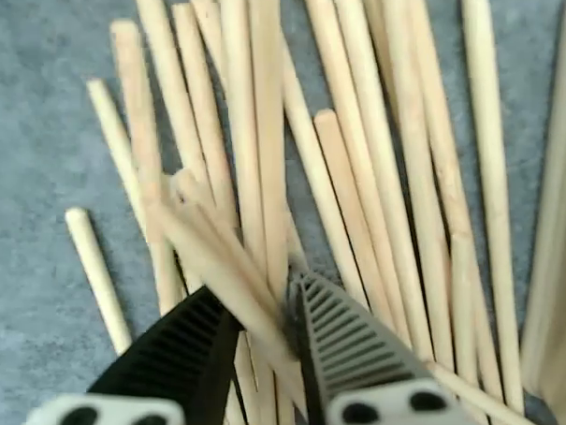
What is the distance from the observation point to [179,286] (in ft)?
0.391

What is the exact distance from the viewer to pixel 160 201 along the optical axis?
10.1cm

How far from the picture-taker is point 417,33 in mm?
85

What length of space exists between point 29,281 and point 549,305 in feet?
0.493

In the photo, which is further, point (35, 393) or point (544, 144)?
point (35, 393)

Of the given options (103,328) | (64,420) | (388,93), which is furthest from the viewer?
(103,328)

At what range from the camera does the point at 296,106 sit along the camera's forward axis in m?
0.094

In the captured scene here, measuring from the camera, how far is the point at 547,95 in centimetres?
9.2

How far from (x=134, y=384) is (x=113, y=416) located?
0.012 metres

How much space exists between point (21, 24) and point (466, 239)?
112 millimetres

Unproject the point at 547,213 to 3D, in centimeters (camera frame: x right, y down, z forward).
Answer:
(6.7, 0.0, 10.8)

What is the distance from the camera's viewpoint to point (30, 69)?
0.087 metres

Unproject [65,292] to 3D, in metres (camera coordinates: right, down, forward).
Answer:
(-0.062, 0.023, 0.120)

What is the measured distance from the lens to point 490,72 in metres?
0.087

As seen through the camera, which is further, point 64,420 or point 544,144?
point 544,144

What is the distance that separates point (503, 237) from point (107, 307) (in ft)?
0.360

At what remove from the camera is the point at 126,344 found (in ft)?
0.423

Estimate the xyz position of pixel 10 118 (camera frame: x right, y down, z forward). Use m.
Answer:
(-0.060, -0.021, 0.093)

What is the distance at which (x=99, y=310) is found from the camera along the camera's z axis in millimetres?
124

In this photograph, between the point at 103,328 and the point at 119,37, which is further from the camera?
the point at 103,328

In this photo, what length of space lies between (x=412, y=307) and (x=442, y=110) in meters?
0.059

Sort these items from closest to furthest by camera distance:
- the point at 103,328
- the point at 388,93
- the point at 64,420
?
1. the point at 64,420
2. the point at 388,93
3. the point at 103,328

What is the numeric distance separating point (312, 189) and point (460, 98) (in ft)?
0.128
